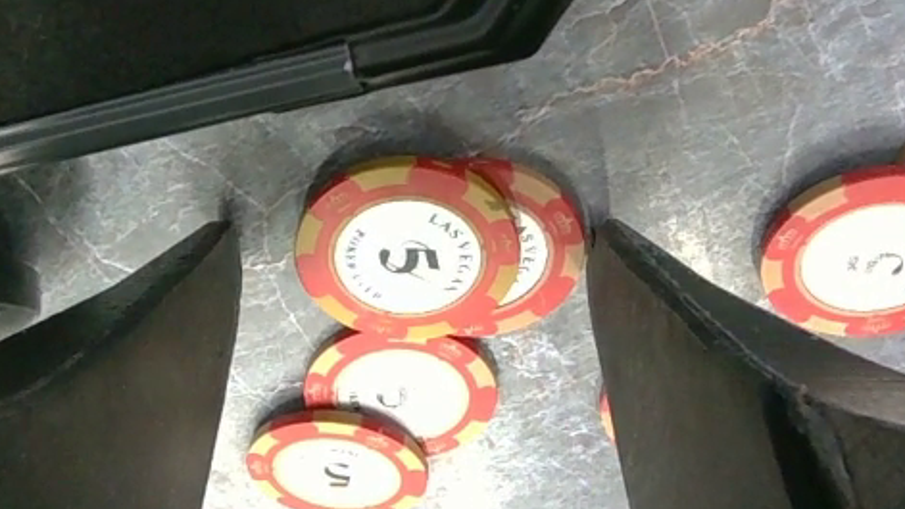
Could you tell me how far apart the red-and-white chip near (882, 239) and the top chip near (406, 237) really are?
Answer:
3.3 inches
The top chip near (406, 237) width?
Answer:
1.5 inches
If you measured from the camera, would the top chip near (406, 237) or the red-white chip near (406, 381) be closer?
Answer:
The top chip
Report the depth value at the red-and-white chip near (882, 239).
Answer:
5.7 inches
